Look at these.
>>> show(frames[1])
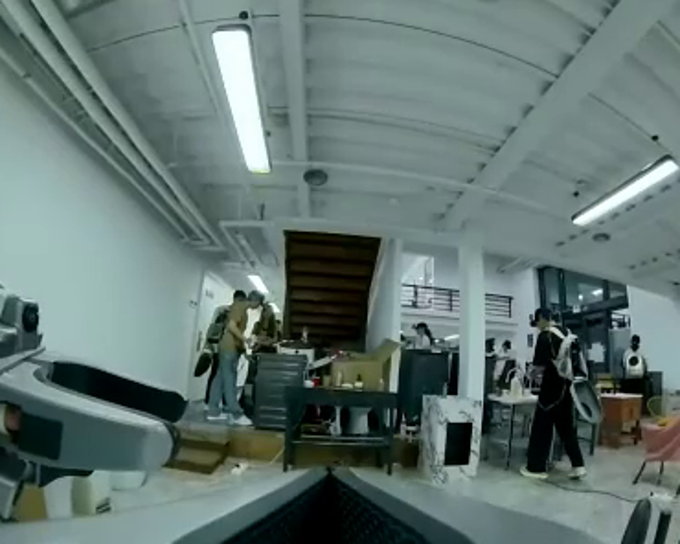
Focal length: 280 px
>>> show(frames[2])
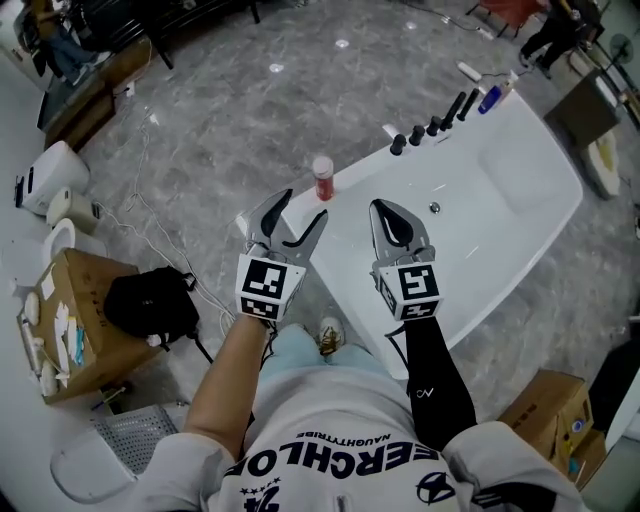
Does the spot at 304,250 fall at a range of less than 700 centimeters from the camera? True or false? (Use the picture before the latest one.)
True.

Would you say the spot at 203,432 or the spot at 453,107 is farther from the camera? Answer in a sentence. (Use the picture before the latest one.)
As for the spot at 203,432 and the spot at 453,107, the farther away is the spot at 203,432.

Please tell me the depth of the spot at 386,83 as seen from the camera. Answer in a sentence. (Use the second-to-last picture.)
The scene depth at the spot at 386,83 is 175 centimeters.

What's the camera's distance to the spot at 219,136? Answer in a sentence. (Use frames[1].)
The range from the camera to the spot at 219,136 is 222 centimeters.

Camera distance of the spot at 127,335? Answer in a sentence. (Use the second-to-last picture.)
Along the camera's viewing axis, the spot at 127,335 is 229 centimeters out.

